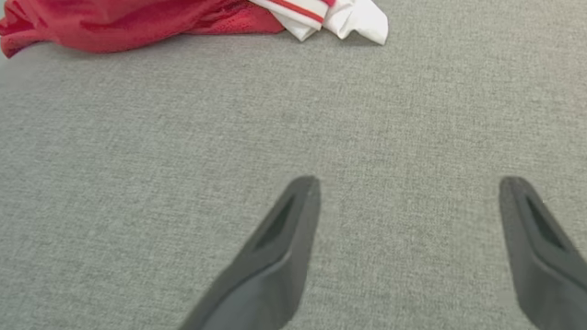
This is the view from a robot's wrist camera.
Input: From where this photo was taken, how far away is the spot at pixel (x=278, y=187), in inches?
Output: The depth is 8.3 inches.
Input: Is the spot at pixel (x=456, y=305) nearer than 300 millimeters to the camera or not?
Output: Yes
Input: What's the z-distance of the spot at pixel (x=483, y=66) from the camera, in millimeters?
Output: About 245 millimeters from the camera.
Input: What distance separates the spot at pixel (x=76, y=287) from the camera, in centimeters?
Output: I'd estimate 19.8 centimeters.
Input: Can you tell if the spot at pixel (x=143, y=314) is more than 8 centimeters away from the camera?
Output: Yes
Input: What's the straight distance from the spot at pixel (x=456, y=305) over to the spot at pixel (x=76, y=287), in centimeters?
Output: Just about 15.0 centimeters.
